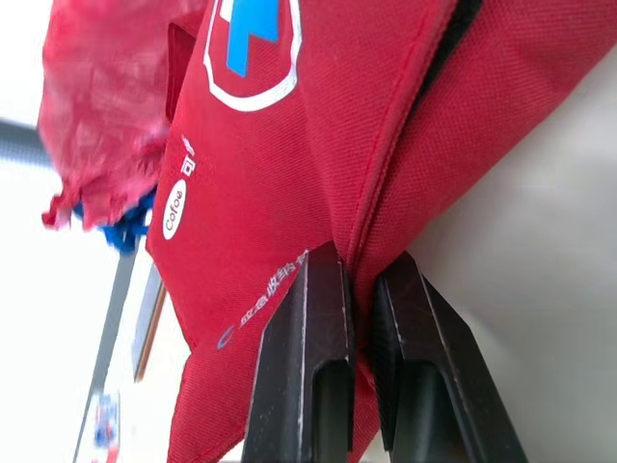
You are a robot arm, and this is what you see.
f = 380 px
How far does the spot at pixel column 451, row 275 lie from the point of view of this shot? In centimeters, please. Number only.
9.6

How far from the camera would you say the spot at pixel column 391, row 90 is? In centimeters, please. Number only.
6.5

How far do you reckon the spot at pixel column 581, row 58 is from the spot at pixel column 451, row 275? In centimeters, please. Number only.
5.3

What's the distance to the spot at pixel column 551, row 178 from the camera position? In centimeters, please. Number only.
8.0

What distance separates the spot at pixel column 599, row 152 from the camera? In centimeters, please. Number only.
7.3

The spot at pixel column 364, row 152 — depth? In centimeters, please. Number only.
7.0

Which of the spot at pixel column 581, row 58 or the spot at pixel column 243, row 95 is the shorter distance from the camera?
spot at pixel column 581, row 58

